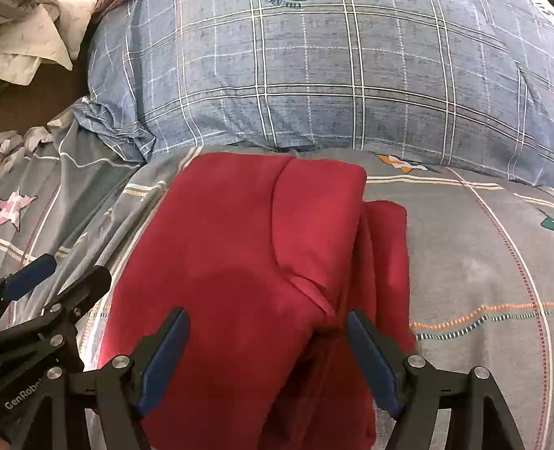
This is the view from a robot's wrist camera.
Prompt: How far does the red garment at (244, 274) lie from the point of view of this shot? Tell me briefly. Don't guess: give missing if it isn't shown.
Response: Roughly 4.8 inches from the viewpoint.

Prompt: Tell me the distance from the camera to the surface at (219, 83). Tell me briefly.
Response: Roughly 14.3 inches.

